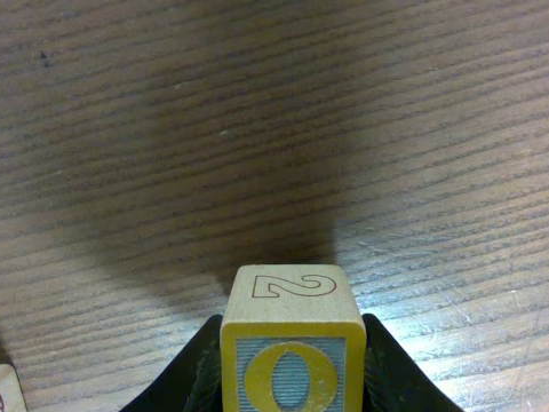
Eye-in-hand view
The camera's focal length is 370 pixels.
The distance from the camera to the surface at (45, 271) is 11.5 cm.
Measured from the camera, the surface at (316, 218) is 11.3 cm away.
Along the camera's viewing axis, the surface at (110, 272) is 11.5 cm out.
